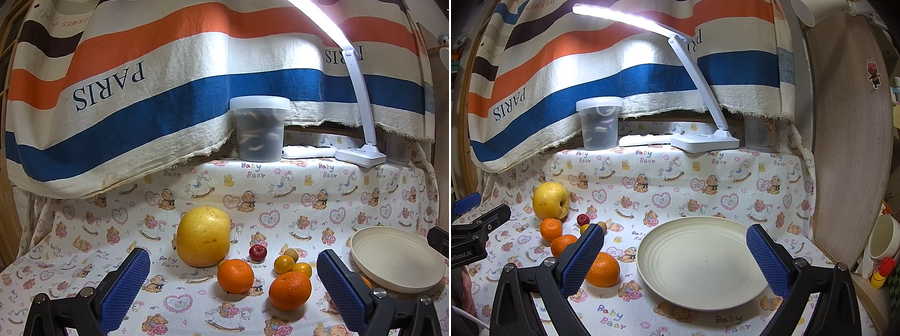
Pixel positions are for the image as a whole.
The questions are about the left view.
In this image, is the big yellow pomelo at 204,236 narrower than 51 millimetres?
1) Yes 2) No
2
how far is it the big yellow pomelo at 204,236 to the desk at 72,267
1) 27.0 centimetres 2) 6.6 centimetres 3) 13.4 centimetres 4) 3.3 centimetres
1
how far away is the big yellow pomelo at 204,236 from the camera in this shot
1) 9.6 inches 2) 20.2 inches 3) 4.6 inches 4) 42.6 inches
1
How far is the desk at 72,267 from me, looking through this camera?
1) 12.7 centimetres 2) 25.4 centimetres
2
